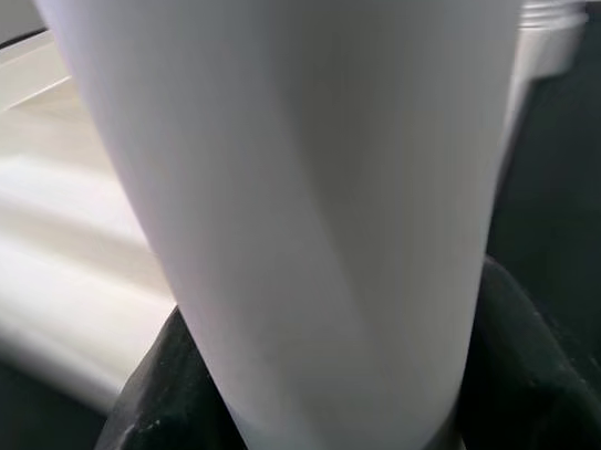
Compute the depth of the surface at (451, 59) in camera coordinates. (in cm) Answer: 5.0 cm.
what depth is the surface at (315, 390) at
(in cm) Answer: 5.5 cm.
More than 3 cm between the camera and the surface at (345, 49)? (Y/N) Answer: Y.
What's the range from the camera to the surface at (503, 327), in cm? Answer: 6.1 cm.
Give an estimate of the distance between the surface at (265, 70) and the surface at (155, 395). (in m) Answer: 0.043 m.
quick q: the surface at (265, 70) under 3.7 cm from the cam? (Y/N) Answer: N.
